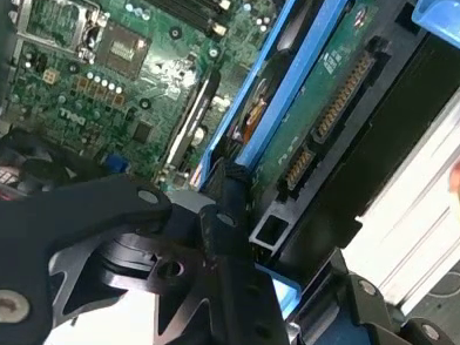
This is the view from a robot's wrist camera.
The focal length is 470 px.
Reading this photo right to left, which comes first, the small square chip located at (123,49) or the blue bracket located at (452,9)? the blue bracket
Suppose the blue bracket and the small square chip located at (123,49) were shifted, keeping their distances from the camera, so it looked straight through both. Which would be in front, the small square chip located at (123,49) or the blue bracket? the blue bracket
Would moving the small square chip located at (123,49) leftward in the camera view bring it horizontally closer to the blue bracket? no
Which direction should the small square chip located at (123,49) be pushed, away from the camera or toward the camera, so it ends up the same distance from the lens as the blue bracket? toward the camera
